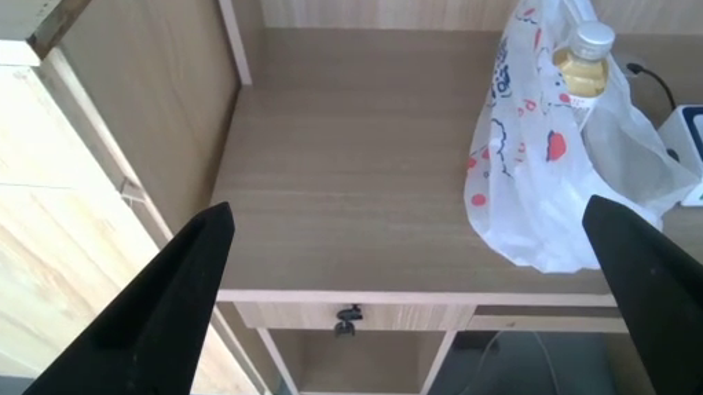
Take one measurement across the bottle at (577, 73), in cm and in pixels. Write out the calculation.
Real size ~ 4.8 cm
Opposite edges: (560, 71), (607, 78)
Apparent size = sqrt((607 - 560)**2 + (78 - 71)**2) = 48 px
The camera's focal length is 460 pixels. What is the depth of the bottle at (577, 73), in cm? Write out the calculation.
Depth = focal length * real size / apparent size = 460 * 4.8 / 48 = 46.0 cm
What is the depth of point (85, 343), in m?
0.080
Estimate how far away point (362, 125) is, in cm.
62.1
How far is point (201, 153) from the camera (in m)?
0.564
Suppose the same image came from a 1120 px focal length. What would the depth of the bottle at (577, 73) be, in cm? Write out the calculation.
Depth = focal length * real size / apparent size = 1120 * 4.8 / 48 = 112.0 cm
